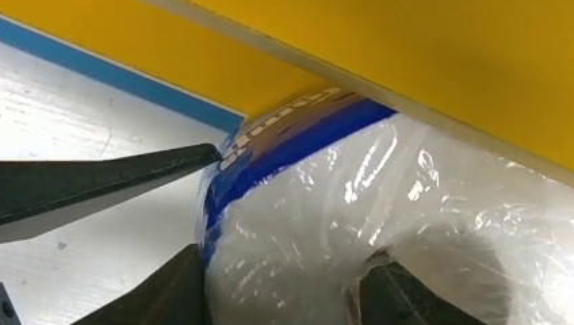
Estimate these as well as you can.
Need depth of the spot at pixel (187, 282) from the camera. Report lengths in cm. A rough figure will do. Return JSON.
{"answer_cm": 12}

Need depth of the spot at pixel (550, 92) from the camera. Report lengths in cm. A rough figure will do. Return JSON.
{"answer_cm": 12}

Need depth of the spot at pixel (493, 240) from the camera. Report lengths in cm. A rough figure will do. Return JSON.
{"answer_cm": 13}

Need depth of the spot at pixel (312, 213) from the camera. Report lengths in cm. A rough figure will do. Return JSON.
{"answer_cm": 13}

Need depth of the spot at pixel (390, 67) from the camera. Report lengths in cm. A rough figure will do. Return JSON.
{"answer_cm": 11}

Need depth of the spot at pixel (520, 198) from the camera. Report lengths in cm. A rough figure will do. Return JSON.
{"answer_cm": 13}

